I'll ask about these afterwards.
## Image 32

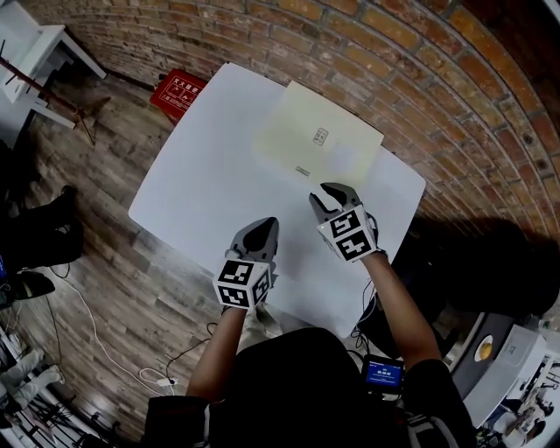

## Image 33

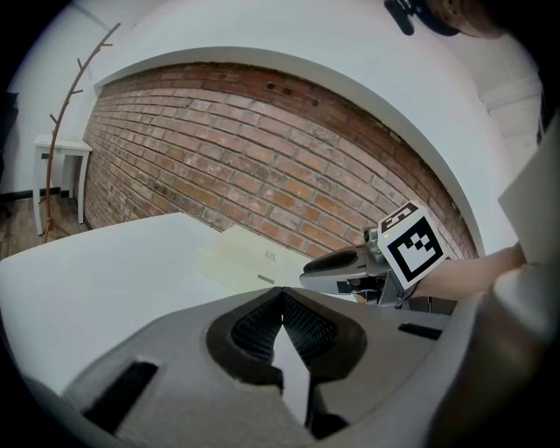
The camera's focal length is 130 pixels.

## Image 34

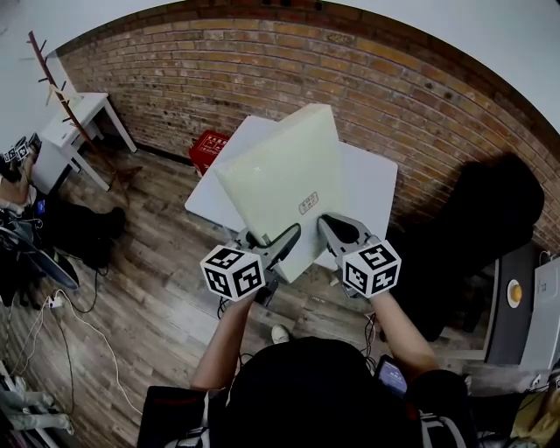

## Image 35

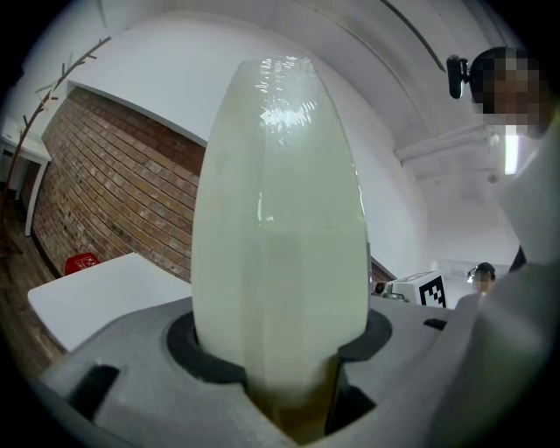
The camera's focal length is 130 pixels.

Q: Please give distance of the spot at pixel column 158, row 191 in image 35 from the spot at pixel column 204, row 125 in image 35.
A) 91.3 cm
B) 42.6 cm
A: B)
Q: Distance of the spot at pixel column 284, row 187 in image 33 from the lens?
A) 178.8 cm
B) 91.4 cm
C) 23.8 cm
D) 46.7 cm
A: D)
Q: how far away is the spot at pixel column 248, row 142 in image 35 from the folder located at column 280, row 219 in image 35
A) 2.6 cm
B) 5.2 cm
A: B)
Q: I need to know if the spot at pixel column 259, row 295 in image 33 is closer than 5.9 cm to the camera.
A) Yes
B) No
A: B)
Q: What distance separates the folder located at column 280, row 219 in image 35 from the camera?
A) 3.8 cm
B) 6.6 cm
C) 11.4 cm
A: B)
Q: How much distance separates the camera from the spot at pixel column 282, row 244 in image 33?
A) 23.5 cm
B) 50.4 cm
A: B)
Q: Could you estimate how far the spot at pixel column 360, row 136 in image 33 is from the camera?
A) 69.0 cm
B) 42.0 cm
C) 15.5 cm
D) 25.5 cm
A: B)
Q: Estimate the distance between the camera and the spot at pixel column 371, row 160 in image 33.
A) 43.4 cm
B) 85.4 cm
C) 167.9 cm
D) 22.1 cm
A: A)
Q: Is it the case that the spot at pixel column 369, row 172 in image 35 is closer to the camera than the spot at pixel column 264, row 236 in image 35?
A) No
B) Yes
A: A)
